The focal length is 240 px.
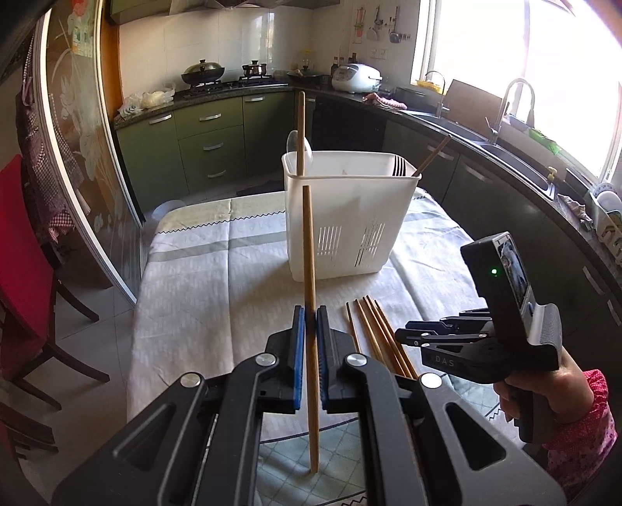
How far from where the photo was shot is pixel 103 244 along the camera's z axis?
672 millimetres

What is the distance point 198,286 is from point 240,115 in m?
1.502

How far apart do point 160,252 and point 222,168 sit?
1461mm

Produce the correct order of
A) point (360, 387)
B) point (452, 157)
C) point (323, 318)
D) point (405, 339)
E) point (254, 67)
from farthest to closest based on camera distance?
point (254, 67)
point (452, 157)
point (405, 339)
point (323, 318)
point (360, 387)

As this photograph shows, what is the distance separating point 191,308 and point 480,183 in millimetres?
942

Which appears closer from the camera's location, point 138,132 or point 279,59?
point 138,132

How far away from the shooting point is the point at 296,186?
0.211 metres

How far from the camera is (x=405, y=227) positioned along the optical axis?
417 millimetres

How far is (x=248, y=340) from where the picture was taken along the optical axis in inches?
10.09

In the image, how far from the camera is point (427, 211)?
464mm

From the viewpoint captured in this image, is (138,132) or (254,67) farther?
(254,67)

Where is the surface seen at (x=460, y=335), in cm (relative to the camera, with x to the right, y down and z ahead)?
(13.6, 7.3, 17.6)

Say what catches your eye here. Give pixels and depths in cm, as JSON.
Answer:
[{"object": "white holder", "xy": [342, 217], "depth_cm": 24.5}]

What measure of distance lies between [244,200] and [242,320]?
261mm

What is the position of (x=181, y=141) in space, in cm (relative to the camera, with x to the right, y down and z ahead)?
(-83.9, -74.3, 128.5)

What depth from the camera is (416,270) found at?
13.47 inches

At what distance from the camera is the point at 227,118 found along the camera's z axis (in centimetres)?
135.7

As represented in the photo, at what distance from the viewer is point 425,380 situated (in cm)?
6.3
